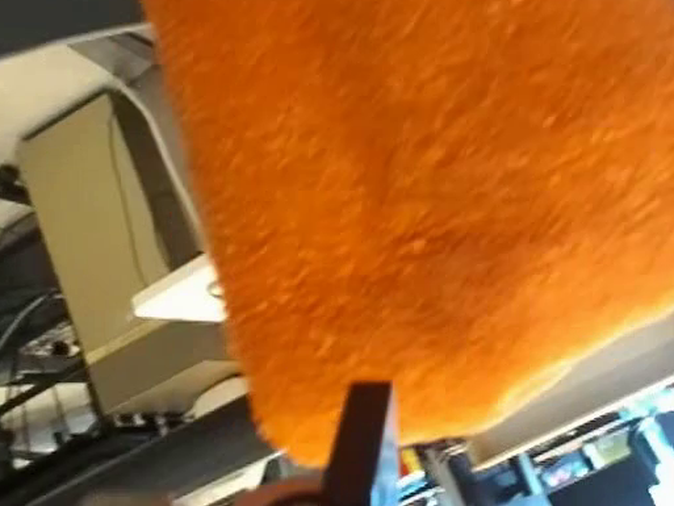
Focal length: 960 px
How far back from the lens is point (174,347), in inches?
approx. 78.4 in

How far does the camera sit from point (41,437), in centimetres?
approx. 275.8 cm

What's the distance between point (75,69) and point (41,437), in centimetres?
approx. 121.5 cm

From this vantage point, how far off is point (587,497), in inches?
approx. 145.2 in

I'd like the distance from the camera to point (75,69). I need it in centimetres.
approx. 193.8 cm

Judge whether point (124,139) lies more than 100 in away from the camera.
no

